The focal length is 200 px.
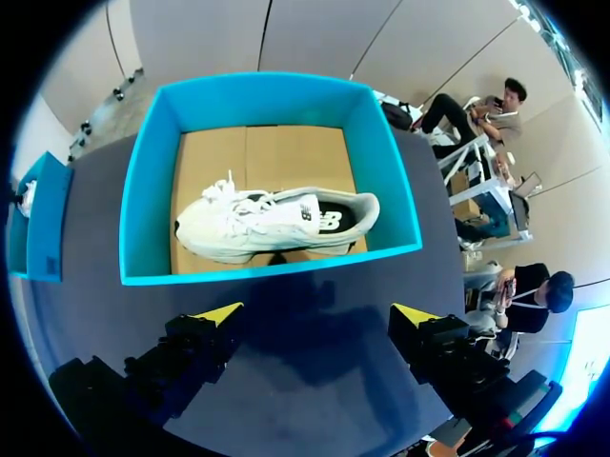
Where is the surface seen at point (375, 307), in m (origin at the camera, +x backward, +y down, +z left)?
(-0.356, 0.141, -0.109)

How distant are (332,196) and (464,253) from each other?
1894 mm

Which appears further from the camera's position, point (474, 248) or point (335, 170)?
point (474, 248)

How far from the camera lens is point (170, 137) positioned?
0.254 metres

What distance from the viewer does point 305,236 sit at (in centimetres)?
23.2

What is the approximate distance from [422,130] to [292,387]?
1.976m

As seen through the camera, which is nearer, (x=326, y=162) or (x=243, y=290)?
(x=243, y=290)

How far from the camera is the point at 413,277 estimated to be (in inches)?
15.50

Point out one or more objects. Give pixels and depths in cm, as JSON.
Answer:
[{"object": "white shoe", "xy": [276, 222], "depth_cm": 23.2}]

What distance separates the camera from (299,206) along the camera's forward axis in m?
0.250

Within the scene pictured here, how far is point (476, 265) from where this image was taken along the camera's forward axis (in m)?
1.566

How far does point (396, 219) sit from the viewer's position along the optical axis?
0.935 ft

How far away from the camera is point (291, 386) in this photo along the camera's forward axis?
0.930 ft

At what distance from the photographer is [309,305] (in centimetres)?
32.5

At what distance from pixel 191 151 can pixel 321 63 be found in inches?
55.92

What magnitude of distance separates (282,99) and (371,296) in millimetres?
400

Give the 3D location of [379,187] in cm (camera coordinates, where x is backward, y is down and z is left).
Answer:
(-31.6, -7.8, -10.2)

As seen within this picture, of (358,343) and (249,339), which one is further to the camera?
(358,343)
